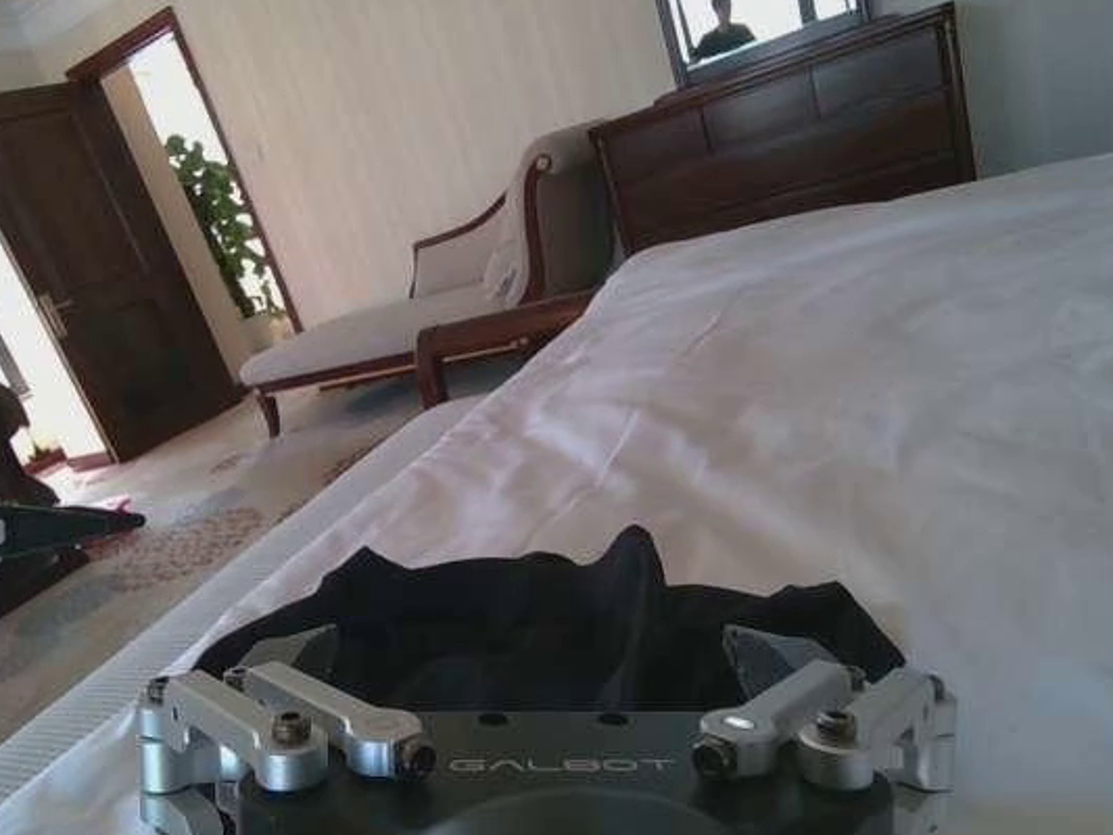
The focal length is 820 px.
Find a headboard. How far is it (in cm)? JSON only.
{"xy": [853, 115], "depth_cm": 251.3}
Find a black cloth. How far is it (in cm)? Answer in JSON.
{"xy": [541, 631], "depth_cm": 38.1}
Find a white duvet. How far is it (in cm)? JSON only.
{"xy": [905, 401], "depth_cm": 58.7}
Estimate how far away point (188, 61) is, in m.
4.082
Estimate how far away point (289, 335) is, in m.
4.979
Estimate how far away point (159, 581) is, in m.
2.602
